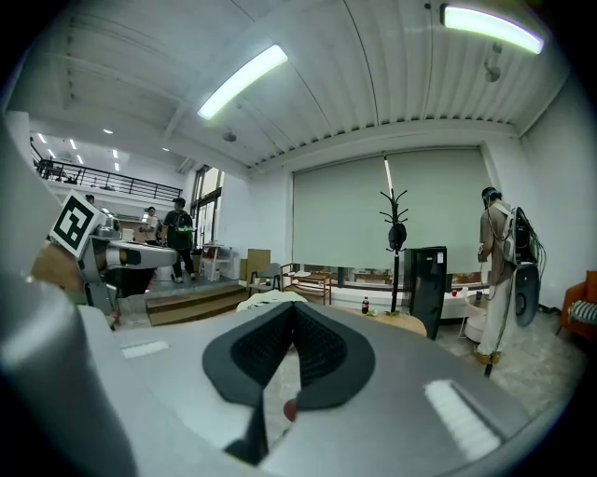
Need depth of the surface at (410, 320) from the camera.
That's 33.4 inches.
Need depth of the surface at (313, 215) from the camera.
That's 93.1 inches.
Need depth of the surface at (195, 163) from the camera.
That's 196.0 inches.
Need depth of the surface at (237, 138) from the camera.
That's 77.7 inches.
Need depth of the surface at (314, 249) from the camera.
That's 90.9 inches.
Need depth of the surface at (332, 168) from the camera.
That's 88.4 inches.
